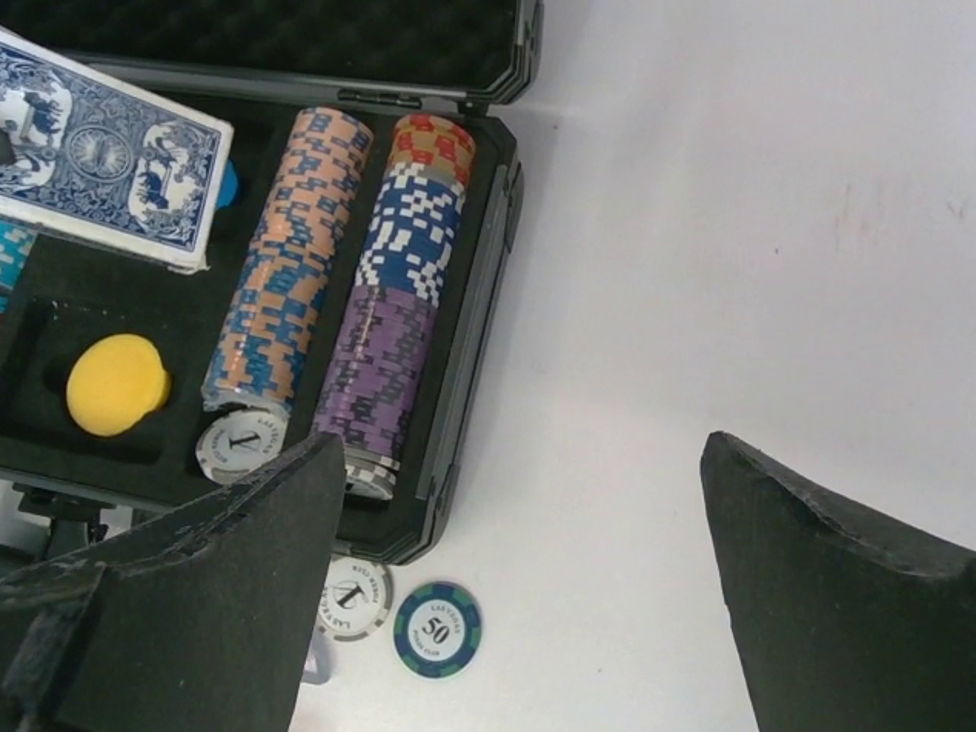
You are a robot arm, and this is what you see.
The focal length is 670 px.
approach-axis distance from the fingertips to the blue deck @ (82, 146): 0.143 m
